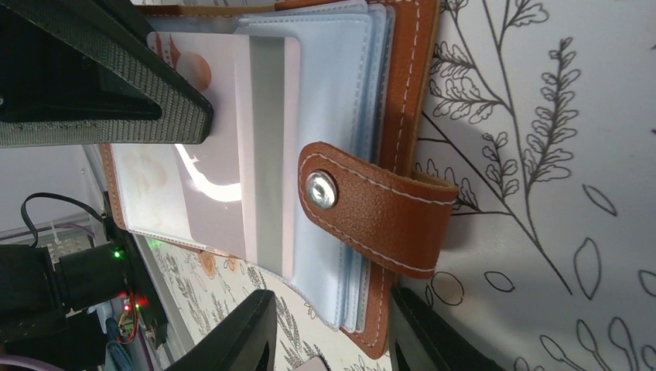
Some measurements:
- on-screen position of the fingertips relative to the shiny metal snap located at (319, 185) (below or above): Below
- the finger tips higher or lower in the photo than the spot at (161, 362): Higher
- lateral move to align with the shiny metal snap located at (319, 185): Left 4 mm
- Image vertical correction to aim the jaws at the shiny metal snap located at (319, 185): Up
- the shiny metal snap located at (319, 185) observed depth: 79 mm
